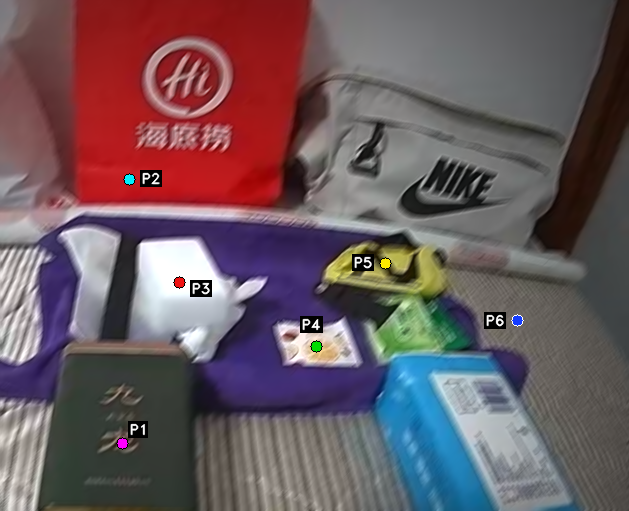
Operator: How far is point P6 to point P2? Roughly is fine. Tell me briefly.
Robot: Around 448 millimetres, point to point.
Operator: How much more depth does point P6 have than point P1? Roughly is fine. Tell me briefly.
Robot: Around 327 millimetres deeper.
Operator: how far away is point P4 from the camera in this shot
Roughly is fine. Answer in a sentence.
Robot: The depth is 430 millimetres.
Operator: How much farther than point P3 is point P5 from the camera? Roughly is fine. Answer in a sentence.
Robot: That's about 161 millimetres.
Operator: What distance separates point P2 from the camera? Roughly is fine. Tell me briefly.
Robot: About 557 millimetres from the camera.
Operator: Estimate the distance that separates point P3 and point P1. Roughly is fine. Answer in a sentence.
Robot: My estimate is 142 millimetres.
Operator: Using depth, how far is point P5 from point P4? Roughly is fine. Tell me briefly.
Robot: 134 millimetres
